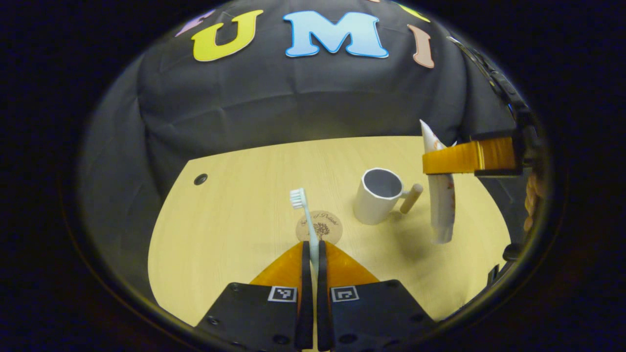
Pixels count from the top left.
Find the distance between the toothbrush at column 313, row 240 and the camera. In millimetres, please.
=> I'd estimate 129 millimetres.
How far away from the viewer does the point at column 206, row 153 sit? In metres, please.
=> Depth: 0.58 metres.
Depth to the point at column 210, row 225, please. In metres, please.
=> Roughly 0.31 metres from the viewpoint.
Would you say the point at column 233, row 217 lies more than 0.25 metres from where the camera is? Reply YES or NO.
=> YES
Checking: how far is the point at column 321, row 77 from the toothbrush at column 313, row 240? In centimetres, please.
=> Approximately 58 centimetres.
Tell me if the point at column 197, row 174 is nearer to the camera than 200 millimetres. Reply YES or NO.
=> NO
